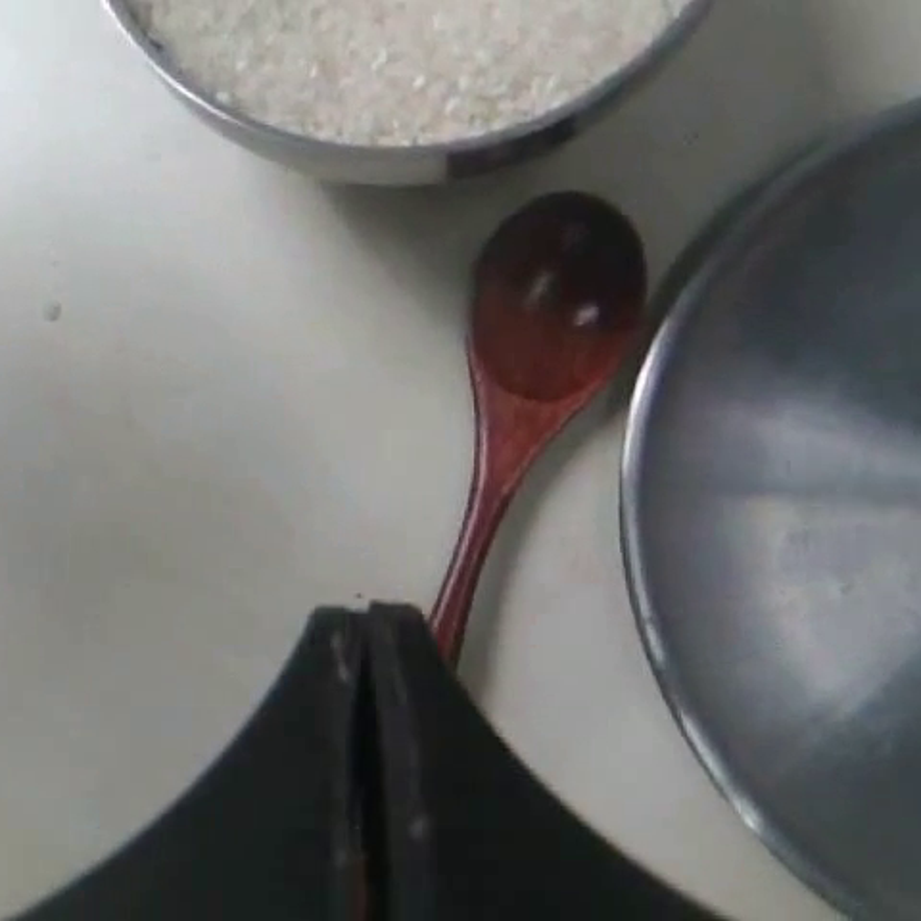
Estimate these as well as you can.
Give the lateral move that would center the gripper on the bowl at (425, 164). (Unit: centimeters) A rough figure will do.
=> 1 cm to the right
